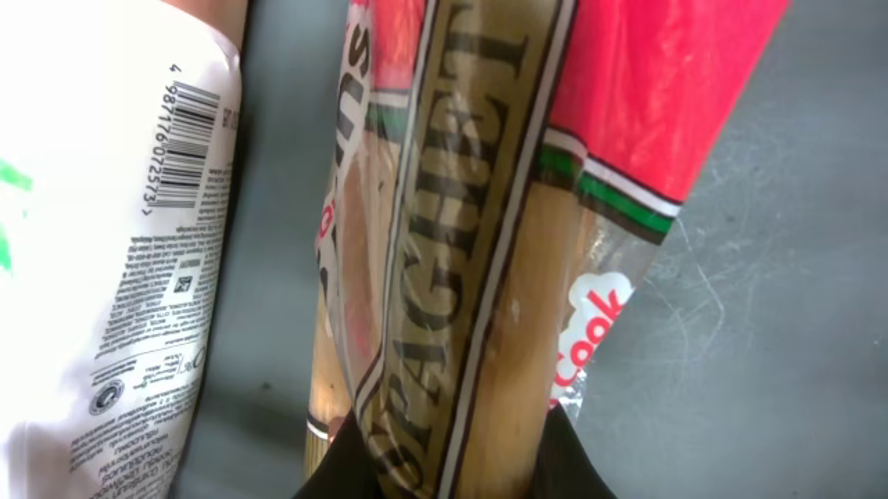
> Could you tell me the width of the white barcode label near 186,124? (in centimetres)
roughly 1.1 cm
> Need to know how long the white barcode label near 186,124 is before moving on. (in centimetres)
Somewhere around 2.6 cm.
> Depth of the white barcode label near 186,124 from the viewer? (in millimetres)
The white barcode label near 186,124 sits about 95 mm away.
